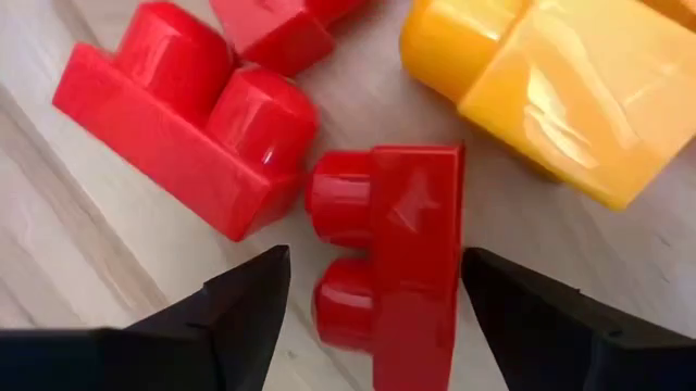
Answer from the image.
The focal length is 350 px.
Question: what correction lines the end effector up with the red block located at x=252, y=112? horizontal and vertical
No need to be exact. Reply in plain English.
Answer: 32 mm left and 46 mm up, then it's aligned.

